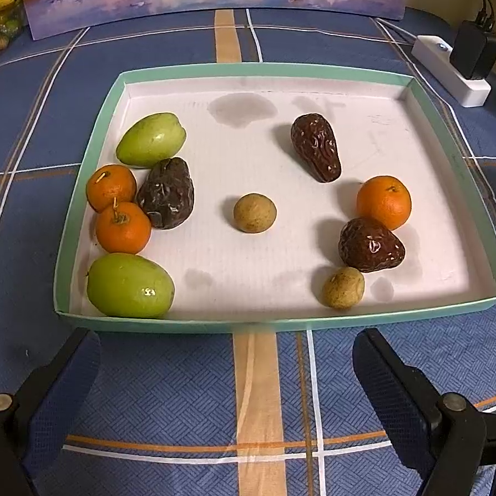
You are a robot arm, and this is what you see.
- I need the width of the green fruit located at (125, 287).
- 35 millimeters
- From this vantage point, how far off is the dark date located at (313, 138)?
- 234 millimeters
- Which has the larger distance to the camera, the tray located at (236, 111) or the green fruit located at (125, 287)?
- the tray
